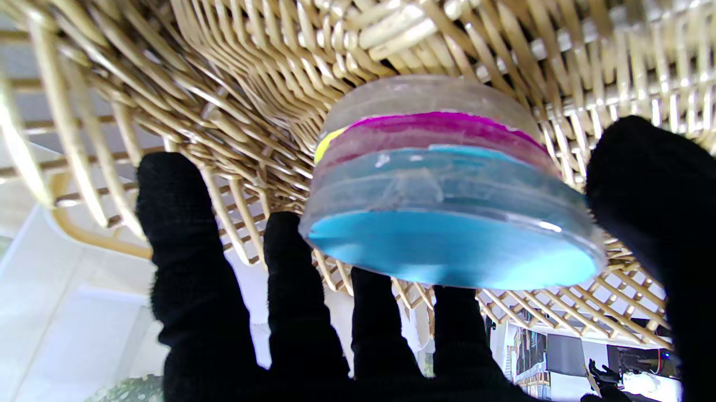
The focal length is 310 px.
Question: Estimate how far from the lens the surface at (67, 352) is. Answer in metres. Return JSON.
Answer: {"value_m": 0.267}

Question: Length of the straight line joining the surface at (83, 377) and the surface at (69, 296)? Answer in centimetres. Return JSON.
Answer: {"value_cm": 7.4}

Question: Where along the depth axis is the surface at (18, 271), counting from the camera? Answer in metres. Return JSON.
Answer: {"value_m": 0.251}

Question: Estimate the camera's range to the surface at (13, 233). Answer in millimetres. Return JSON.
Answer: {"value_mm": 253}

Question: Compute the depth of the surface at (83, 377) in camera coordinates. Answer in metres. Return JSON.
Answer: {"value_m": 0.272}

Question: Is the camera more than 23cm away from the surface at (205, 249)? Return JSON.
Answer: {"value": false}

